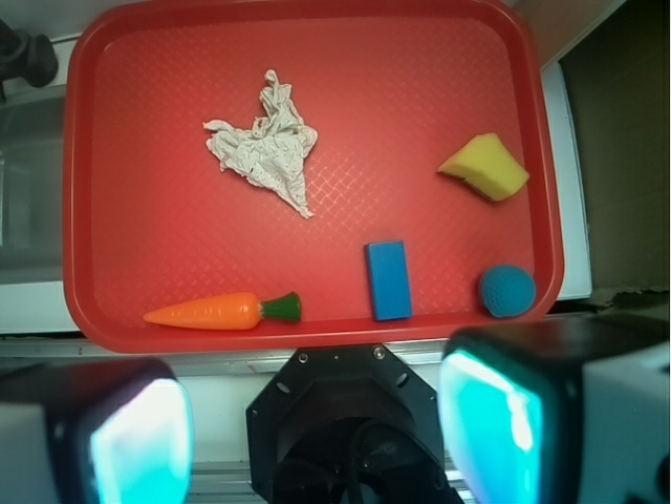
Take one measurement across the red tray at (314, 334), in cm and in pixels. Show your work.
Real size: about 41.0 cm
Edges: (63, 179), (551, 164)
Apparent size = sqrt((551 - 63)^2 + (179 - 164)^2) = 488 px
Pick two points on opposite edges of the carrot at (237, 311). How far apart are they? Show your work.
Real size: about 12.3 cm
Edges: (147, 313), (301, 310)
Apparent size = sqrt((301 - 147)^2 + (313 - 310)^2) = 154 px
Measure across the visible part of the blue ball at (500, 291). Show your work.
Real size: about 4.4 cm
Edges: (479, 291), (536, 291)
Apparent size = 536 - 479 = 57 px
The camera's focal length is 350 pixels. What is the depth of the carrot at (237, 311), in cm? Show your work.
Depth = focal length * real size / apparent size = 350 * 12.3 / 154 = 28.0 cm
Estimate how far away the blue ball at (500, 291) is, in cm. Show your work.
Depth = focal length * real size / apparent size = 350 * 4.4 / 57 = 27.0 cm
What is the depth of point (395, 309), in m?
0.273
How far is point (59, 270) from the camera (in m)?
0.286
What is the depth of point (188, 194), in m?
0.285
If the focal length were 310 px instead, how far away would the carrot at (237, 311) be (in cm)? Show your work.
Depth = focal length * real size / apparent size = 310 * 12.3 / 154 = 24.8 cm
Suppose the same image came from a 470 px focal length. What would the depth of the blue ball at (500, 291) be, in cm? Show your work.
Depth = focal length * real size / apparent size = 470 * 4.4 / 57 = 36.3 cm
